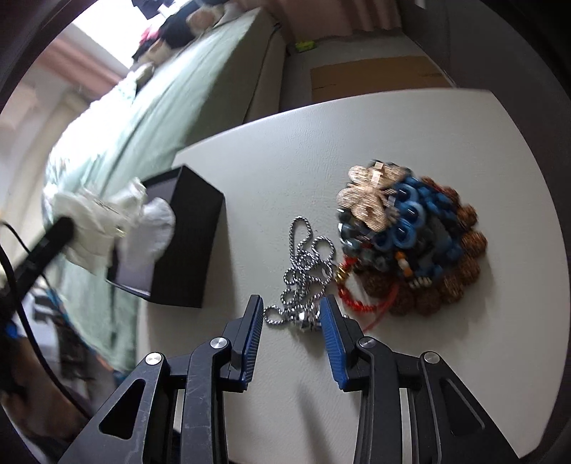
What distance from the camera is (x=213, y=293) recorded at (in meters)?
0.18

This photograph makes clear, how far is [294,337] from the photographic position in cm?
14.6

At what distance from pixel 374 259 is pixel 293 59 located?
154.3cm

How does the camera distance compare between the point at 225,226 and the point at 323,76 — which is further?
the point at 323,76

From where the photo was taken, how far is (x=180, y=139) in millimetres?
317

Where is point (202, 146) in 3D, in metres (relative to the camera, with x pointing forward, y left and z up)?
(0.265, 0.118, 0.136)

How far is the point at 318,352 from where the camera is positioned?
0.447 feet

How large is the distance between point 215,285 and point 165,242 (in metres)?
0.06

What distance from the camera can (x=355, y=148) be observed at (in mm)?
171

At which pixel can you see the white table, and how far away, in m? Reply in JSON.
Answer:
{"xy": [357, 125], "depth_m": 0.177}

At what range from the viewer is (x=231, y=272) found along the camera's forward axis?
18.3cm

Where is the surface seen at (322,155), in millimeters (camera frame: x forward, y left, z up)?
(182, -30, 80)

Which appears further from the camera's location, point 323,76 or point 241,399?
point 323,76

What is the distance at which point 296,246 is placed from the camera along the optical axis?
16.7 cm

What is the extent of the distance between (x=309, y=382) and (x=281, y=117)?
0.26 metres

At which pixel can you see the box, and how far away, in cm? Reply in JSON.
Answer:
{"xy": [186, 250], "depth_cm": 16.6}

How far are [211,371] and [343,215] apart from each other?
0.318 feet

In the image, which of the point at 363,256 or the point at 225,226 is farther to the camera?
the point at 225,226

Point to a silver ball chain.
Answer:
(307, 264)

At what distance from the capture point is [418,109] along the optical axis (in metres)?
0.15
